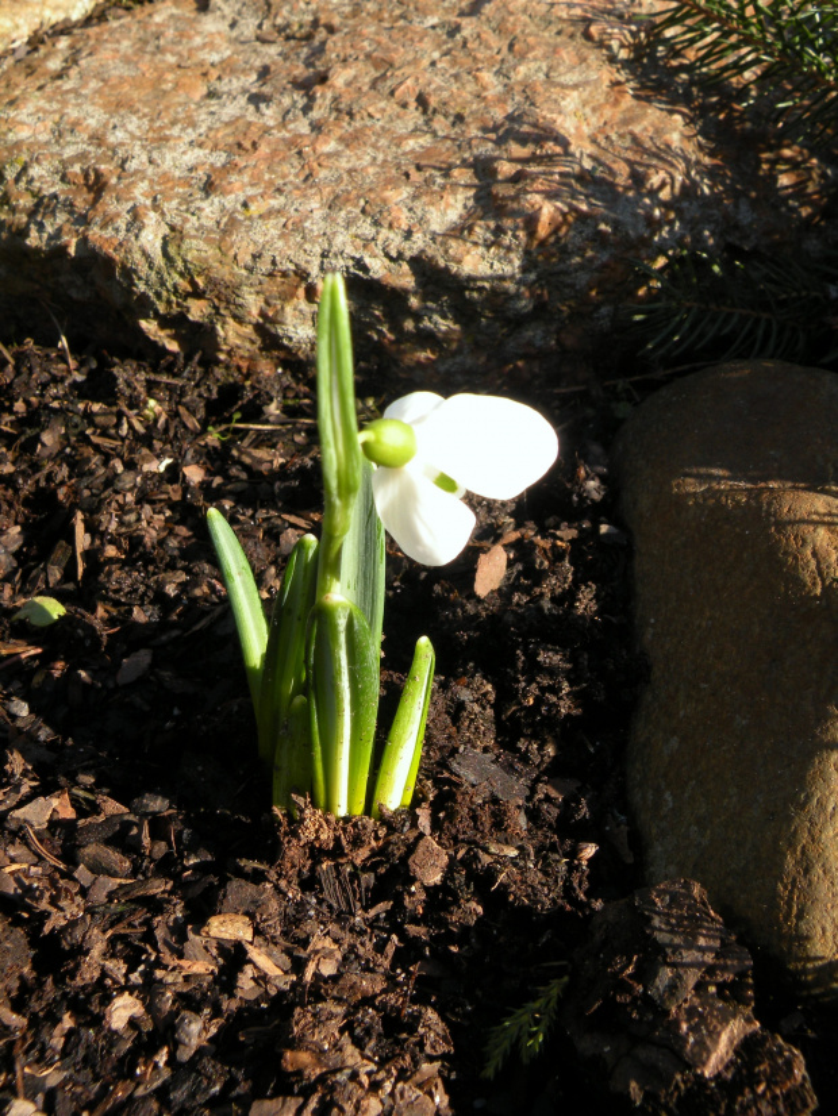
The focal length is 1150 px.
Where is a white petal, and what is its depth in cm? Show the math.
Pixel: (487, 443)
Opposite edges: (415, 428), (554, 457)
Size in pixels = √((554 − 415)² + (457 − 428)²) = 142 px
Physical size ≈ 2.1 cm
Distance = focal length × physical size / size in pixels = 1150 × 2.1 / 142 = 17.0 cm
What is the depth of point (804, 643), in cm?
21.5
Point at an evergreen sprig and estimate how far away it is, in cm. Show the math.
Pixel: (525, 1028)
Opposite edges: (483, 1074), (568, 977)
Size in pixels = √((568 − 483)² + (1074 − 977)²) = 129 px
Physical size ≈ 2.1 cm
Distance = focal length × physical size / size in pixels = 1150 × 2.1 / 129 = 18.7 cm
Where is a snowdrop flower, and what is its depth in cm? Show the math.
Pixel: (450, 465)
Opposite edges: (377, 510), (538, 414)
Size in pixels = √((538 − 377)² + (510 − 414)²) = 187 px
Physical size ≈ 2.8 cm
Distance = focal length × physical size / size in pixels = 1150 × 2.8 / 187 = 17.2 cm
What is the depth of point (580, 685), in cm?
23.7
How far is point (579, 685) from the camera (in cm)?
23.7
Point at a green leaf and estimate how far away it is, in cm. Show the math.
Pixel: (337, 428)
Opposite edges: (334, 277), (337, 591)
Size in pixels = √((337 − 334)² + (591 − 277)²) = 314 px
Physical size ≈ 4.4 cm
Distance = focal length × physical size / size in pixels = 1150 × 4.4 / 314 = 16.1 cm
